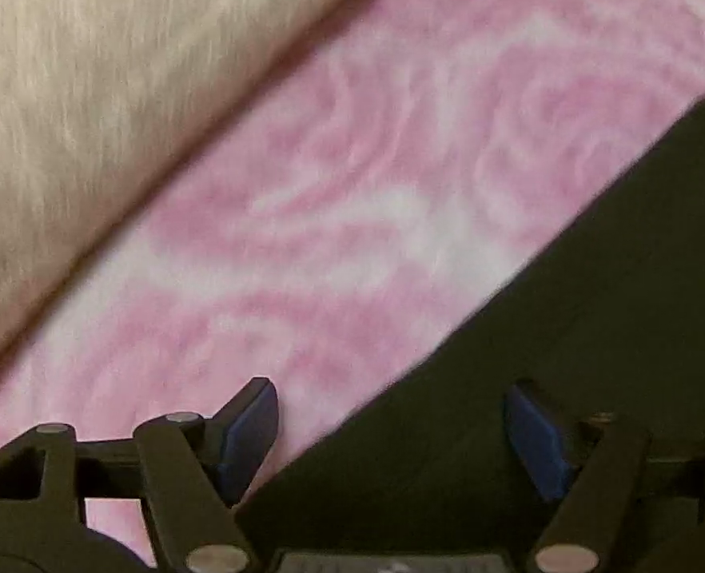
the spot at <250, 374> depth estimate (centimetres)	17.2
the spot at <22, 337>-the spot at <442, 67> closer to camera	spot at <22, 337>
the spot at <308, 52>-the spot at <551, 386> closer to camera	spot at <551, 386>
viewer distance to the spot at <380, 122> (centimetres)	20.4
